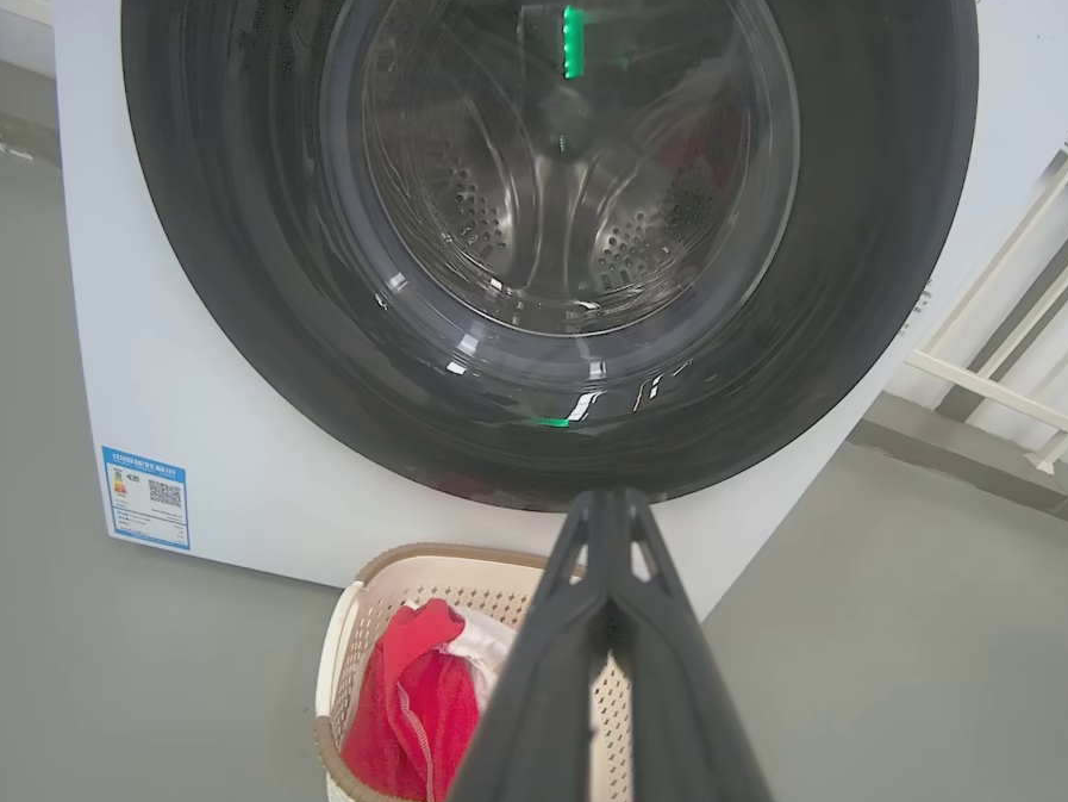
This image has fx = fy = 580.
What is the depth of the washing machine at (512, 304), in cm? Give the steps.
True span ≈ 65.2 cm
Edge pixels: (76, 304), (948, 304)
Span in pixels = 948 − 76 = 872 px
Depth = focal length × true span / span in pixels = 580 × 65.2 / 872 = 43.4 cm
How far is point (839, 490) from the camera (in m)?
1.23
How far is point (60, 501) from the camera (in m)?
0.56
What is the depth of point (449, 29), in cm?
35.6
